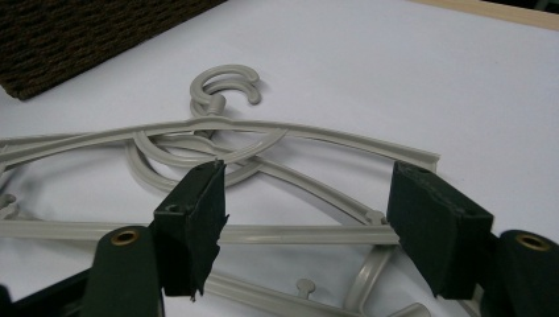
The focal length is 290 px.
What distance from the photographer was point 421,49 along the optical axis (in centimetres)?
30.3

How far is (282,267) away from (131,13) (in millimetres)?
346

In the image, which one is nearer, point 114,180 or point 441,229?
point 441,229

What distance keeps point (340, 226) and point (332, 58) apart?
197 mm

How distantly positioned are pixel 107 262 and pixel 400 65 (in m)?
0.301

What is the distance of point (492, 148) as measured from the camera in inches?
8.32

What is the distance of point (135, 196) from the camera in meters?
0.214

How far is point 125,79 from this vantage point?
31.8 cm

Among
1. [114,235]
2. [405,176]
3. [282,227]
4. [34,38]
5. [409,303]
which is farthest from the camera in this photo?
[34,38]

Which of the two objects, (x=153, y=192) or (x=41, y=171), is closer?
(x=153, y=192)

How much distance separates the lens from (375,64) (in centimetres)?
29.4

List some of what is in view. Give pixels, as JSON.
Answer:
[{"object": "hanger bar", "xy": [290, 233]}]

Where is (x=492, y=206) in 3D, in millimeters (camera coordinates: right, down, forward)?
(137, 31, 182)

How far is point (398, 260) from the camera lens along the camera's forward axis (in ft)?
0.542

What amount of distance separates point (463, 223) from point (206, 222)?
64 millimetres

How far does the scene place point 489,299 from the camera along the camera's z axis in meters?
0.064

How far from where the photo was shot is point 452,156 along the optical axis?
21.0 cm

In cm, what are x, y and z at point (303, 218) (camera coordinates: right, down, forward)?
(1.6, 4.0, 19.0)
